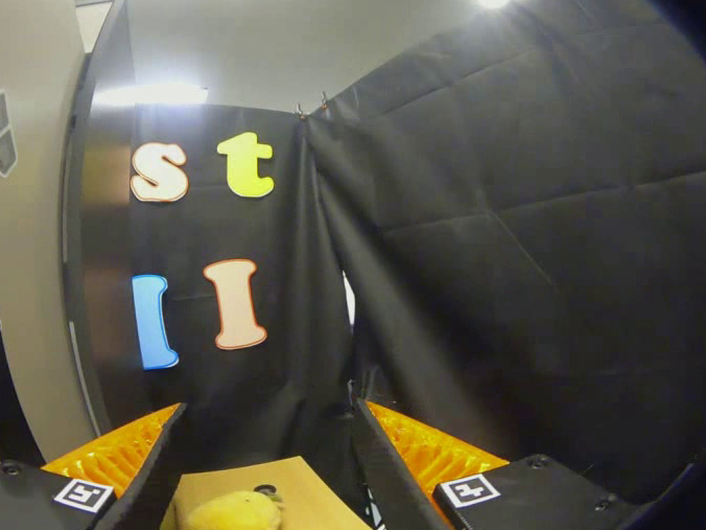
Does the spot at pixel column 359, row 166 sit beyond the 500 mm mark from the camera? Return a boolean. True
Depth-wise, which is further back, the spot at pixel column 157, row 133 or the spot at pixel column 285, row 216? The spot at pixel column 285, row 216.
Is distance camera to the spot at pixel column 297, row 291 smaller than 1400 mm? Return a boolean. True
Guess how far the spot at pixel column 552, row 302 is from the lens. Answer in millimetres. I'd estimate 547 mm.
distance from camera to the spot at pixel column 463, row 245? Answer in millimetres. I'd estimate 712 mm.
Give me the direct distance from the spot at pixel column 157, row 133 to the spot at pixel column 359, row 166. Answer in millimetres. That's roughly 695 mm.
